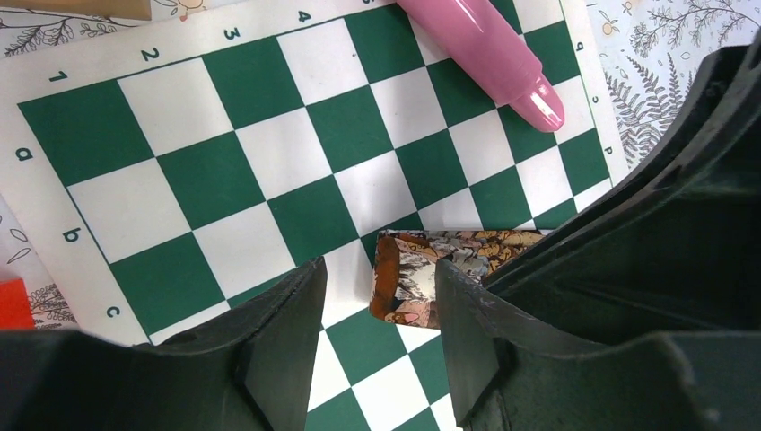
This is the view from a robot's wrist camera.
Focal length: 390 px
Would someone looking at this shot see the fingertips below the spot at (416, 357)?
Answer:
No.
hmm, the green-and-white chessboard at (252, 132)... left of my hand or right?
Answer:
That's left.
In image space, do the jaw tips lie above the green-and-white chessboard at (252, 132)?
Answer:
No.
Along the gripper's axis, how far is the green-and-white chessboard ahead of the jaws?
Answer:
Approximately 7.2 cm.
